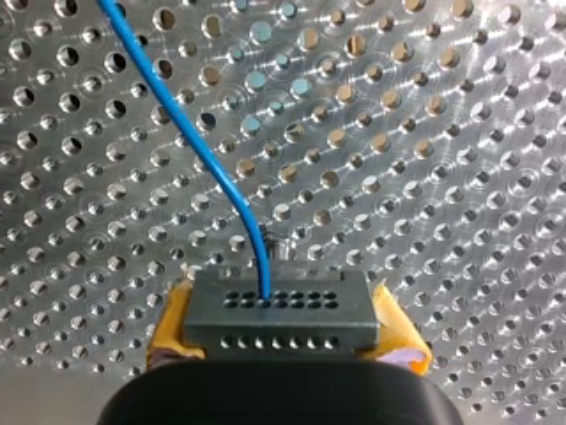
which nearer the point at <52, 259> or the point at <368, 84>: The point at <368, 84>.
sensor-to-point at <57, 353> distance: 29.6 centimeters.
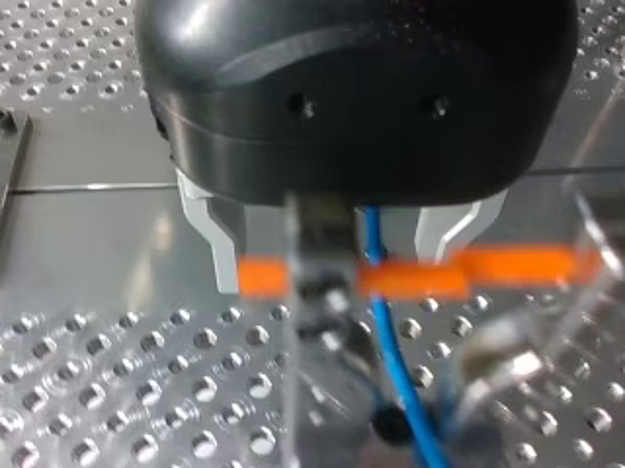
which nearer the point at <567, 117> or the point at <149, 348>: The point at <149, 348>.
sensor-to-point at <24, 127> distance: 28.8 centimeters.
